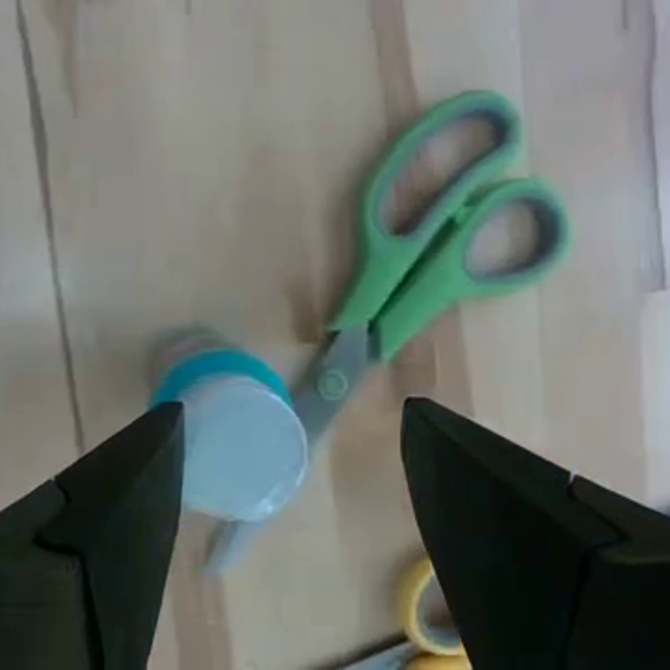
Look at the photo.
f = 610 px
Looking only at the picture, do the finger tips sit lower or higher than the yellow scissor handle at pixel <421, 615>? higher
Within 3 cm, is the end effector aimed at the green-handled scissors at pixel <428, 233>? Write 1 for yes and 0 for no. 0
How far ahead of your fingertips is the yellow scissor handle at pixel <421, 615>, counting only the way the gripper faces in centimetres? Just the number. 7.5
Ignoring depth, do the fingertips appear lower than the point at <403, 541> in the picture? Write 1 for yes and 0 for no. 0
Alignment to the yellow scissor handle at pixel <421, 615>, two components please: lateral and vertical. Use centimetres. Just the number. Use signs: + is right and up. (+5.3, -11.8)
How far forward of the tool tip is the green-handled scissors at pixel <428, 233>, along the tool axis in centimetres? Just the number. 11.3
